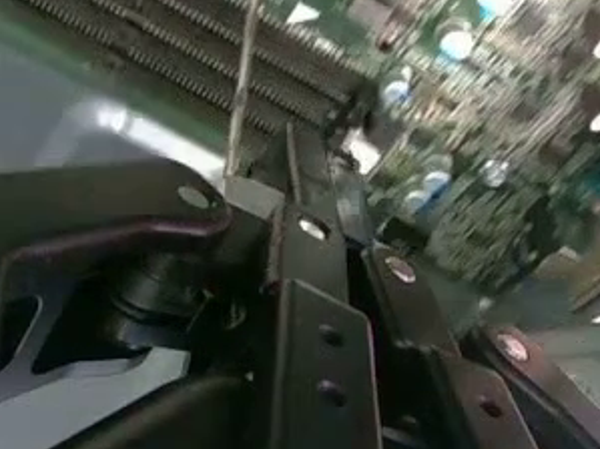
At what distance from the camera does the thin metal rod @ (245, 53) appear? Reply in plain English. The distance from the camera to the thin metal rod @ (245, 53) is 21.9cm.
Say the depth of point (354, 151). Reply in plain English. Looking through the camera, point (354, 151) is about 21.9cm away.
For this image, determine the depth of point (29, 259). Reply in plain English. The camera sees point (29, 259) at a depth of 8.4cm.
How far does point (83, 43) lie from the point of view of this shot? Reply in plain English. The estimated depth of point (83, 43) from the camera is 22.3cm.
